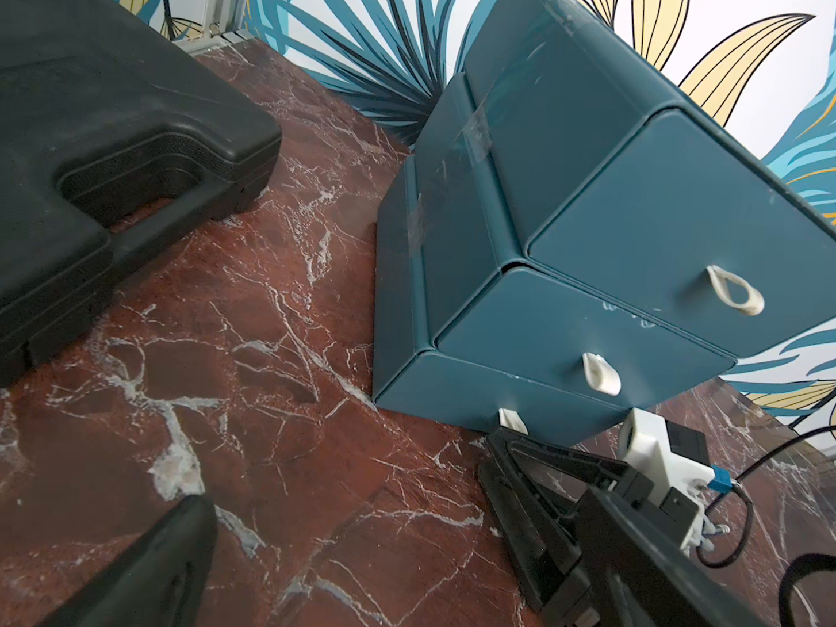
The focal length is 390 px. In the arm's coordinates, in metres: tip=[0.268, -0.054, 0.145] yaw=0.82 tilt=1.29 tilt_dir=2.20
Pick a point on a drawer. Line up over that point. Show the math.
Drawer: at (530, 327)
Going straight down, the gripper lands at: (242, 591)
Gap right in the picture ≈ 0.085 m
Gap up in the picture ≈ 0.093 m
Picture right, in the arm's axes = (cos(yaw), sin(yaw)) = (cos(0.82), sin(0.82)) = (0.682, 0.731)
Picture up, in the arm's axes = (-sin(yaw), cos(yaw)) = (-0.731, 0.682)
Move = gap right × picture right + gap up × picture up = 0.085 × (0.682, 0.731) + 0.093 × (-0.731, 0.682) = (-0.010, 0.126) m
Target = tip + move = (0.268, -0.054) + (-0.010, 0.126) = (0.258, 0.072) m
Length of the move = √((-0.010)² + 0.126²) = 0.126 m
Lined up to begin with (within 0.02 m)? 0.126 ≥ 0.02, so no
